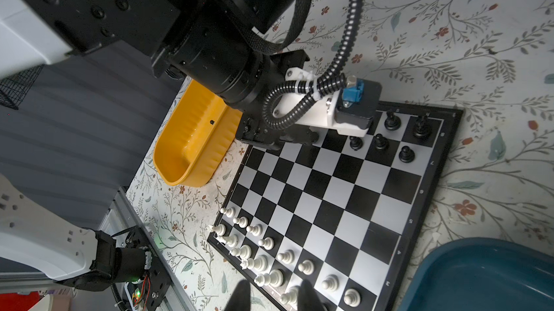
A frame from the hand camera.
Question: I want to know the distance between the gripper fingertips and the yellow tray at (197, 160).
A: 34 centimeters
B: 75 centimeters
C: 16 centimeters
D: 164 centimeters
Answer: A

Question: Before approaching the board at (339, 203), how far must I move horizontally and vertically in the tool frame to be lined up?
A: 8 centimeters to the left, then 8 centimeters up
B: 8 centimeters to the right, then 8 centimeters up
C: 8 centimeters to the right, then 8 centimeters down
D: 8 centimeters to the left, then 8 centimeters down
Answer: C

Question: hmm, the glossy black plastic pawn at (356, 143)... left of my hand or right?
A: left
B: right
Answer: B

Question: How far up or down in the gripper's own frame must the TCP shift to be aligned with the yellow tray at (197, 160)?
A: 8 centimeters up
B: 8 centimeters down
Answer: B

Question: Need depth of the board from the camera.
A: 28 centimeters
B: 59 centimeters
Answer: A

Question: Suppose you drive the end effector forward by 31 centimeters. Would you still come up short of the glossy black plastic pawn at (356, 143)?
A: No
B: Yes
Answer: A

